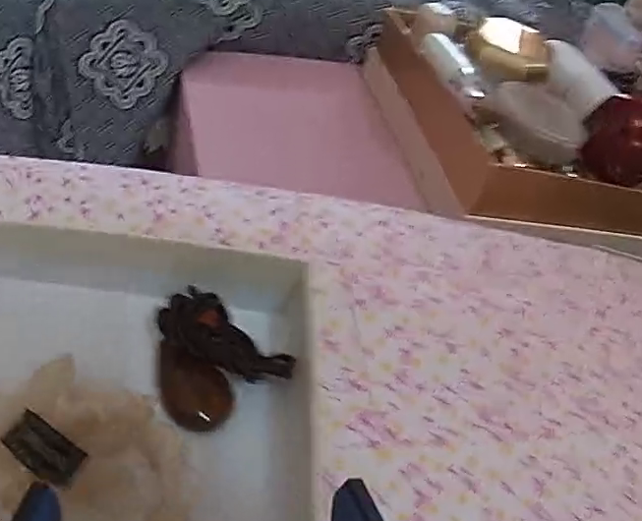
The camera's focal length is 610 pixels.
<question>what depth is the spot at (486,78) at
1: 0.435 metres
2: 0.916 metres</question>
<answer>1: 0.435 metres</answer>
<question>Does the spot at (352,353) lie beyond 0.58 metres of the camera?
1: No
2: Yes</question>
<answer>1: No</answer>
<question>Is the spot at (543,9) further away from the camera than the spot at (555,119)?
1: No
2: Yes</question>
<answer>2: Yes</answer>
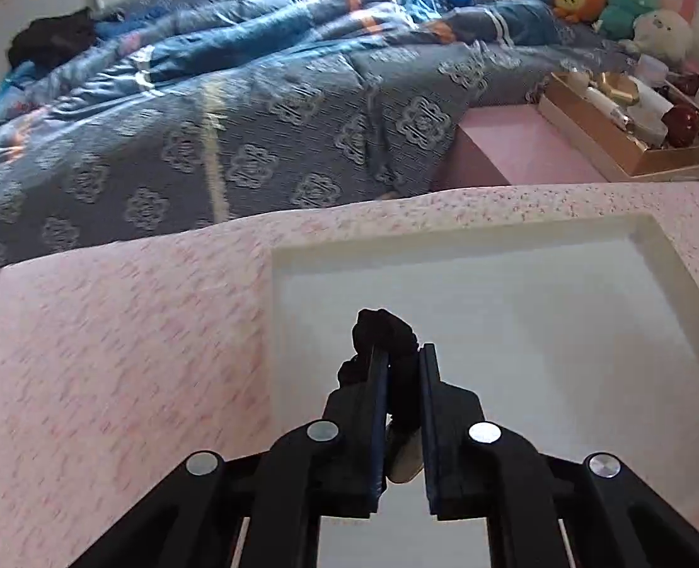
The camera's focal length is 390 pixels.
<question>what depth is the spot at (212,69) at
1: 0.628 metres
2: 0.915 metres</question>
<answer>2: 0.915 metres</answer>
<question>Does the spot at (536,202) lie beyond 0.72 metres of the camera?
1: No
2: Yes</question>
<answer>1: No</answer>
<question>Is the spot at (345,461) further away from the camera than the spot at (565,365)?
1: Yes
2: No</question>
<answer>2: No</answer>
